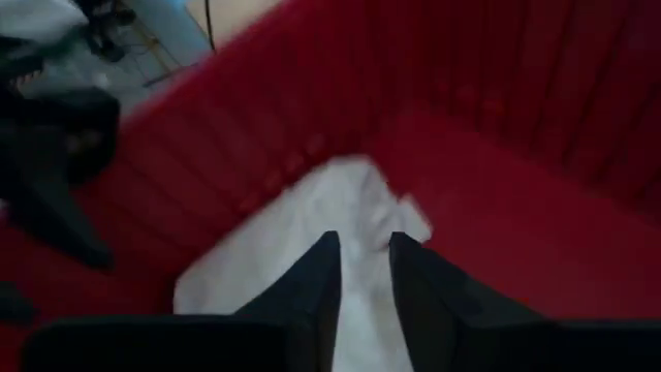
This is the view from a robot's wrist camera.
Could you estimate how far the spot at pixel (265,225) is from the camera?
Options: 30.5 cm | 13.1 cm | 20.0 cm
30.5 cm
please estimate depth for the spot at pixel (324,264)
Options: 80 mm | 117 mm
80 mm
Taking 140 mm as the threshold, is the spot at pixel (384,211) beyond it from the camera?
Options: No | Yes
Yes
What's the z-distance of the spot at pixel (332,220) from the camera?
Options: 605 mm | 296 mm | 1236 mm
296 mm
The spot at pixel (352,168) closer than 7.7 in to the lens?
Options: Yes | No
No
